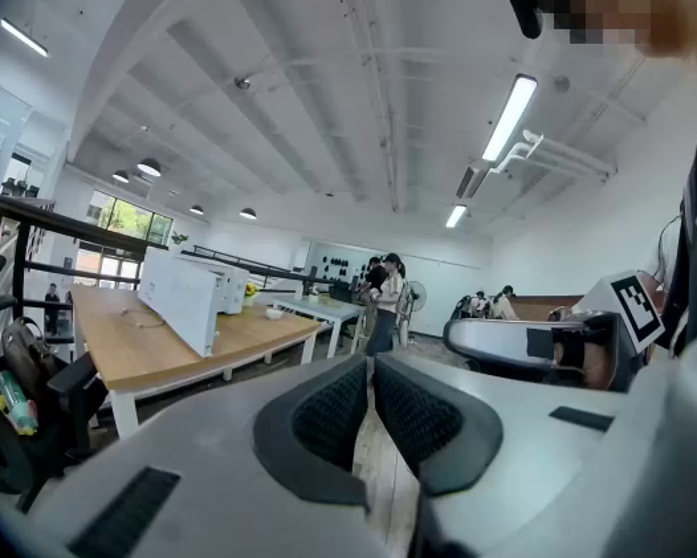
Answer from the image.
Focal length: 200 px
farthest of the surface at 247,138 and the surface at 400,88 - the surface at 247,138
farthest of the surface at 289,329 and the surface at 284,154 - the surface at 284,154
farthest of the surface at 524,102 and the surface at 241,106 - the surface at 241,106
